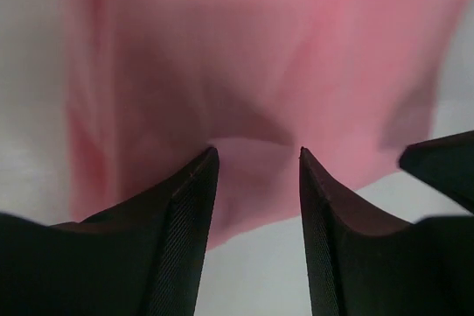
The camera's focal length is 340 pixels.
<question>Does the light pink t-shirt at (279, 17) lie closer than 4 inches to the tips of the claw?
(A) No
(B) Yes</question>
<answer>(B) Yes</answer>
